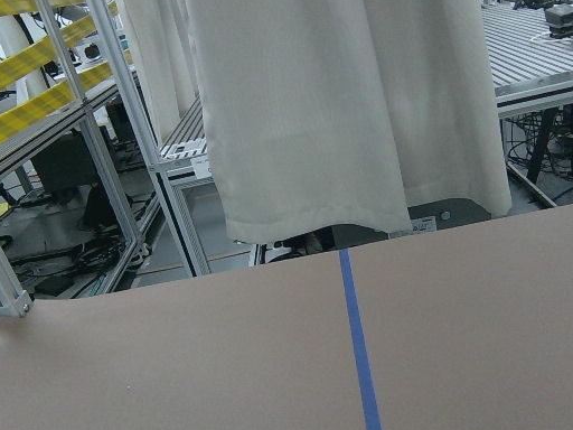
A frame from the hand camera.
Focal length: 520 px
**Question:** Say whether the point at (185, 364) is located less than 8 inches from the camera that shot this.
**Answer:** No.

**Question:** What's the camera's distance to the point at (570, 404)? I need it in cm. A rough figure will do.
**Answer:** 34 centimeters.

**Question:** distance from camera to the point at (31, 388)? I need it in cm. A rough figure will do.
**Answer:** 49 centimeters.

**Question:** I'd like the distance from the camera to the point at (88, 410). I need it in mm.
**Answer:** 448 millimeters.

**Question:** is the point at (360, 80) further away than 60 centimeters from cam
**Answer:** Yes.

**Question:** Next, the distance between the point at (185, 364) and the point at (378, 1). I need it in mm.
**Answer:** 819 millimeters.

